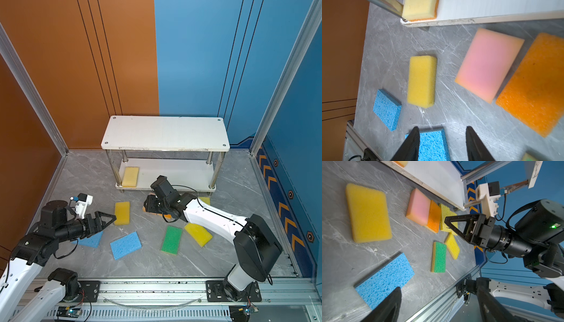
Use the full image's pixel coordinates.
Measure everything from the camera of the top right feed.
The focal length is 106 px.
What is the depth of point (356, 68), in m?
0.517
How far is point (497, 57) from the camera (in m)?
0.162
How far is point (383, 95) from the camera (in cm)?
34.5
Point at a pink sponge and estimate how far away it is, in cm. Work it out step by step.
Location: (489, 65)
Opposite edges: (468, 50), (507, 72)
Span in the image = √((507 − 468)² + (72 − 50)²) = 45 px
True span ≈ 6.9 cm
Distance = focal length × true span / span in the image = 106 × 6.9 / 45 = 16.3 cm
